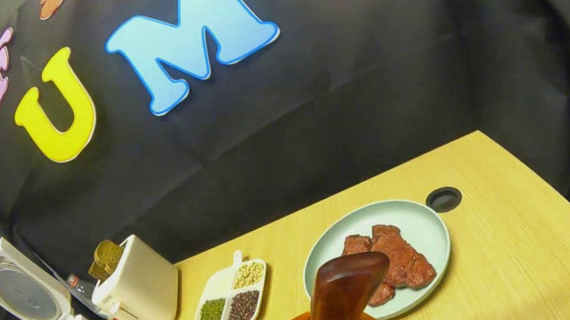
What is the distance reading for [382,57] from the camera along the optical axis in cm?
50.7

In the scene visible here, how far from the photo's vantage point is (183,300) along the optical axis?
1.654ft

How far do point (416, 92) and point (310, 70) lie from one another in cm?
22.4

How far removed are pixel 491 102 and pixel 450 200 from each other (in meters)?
0.318

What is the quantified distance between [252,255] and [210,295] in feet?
0.393

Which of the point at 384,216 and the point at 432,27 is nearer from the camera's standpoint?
the point at 384,216

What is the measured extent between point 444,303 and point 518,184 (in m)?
0.209

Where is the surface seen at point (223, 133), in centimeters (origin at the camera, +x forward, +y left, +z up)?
(61.6, 13.7, 6.8)

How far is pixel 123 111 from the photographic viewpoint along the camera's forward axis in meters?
0.599

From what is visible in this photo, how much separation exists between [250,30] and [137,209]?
1.917 ft

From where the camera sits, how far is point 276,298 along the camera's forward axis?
370 mm

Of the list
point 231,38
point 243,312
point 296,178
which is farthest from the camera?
point 296,178

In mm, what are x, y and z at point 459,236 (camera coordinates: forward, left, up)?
(274, -206, -99)

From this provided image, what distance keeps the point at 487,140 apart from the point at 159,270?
72.7 centimetres

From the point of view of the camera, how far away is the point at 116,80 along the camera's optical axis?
1.867 feet

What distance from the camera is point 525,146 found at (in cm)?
44.1

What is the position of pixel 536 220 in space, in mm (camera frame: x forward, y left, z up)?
(216, -284, -67)

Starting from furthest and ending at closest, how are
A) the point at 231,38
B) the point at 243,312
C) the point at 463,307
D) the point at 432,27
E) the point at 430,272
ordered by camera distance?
the point at 231,38 > the point at 432,27 > the point at 243,312 > the point at 430,272 > the point at 463,307

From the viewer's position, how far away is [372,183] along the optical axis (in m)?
0.481

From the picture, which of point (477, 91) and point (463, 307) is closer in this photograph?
point (463, 307)

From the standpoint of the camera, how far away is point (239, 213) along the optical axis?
2.259 feet

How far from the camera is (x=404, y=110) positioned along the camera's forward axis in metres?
0.541

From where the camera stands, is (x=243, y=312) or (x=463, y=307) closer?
(x=463, y=307)
